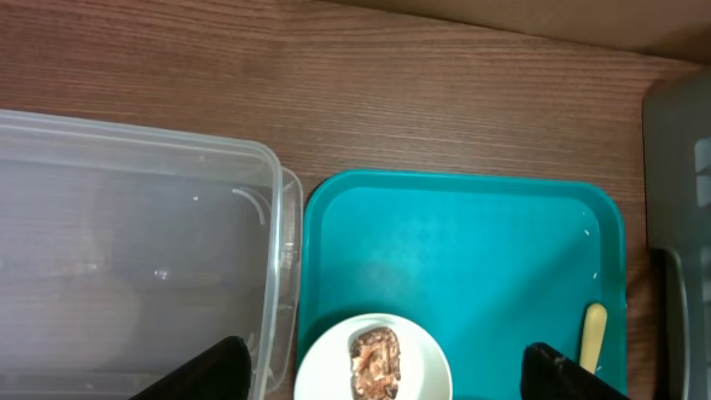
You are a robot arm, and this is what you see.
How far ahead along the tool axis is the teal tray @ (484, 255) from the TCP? Still 0.241 metres.
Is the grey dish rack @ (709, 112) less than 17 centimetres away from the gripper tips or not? No.
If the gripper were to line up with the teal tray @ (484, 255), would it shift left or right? Pretty sure it's right.
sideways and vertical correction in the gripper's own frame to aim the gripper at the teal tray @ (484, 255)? Move the gripper 0.090 metres to the right and 0.119 metres down.
